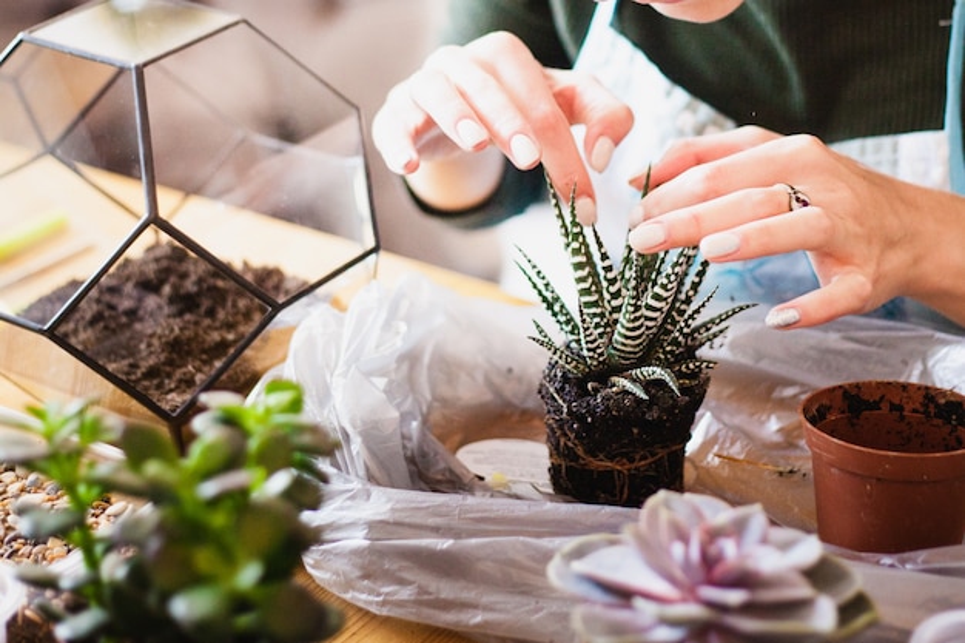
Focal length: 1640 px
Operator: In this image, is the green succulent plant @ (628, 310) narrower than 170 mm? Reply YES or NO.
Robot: YES.
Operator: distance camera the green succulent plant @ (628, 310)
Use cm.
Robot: Approx. 64.2 cm.
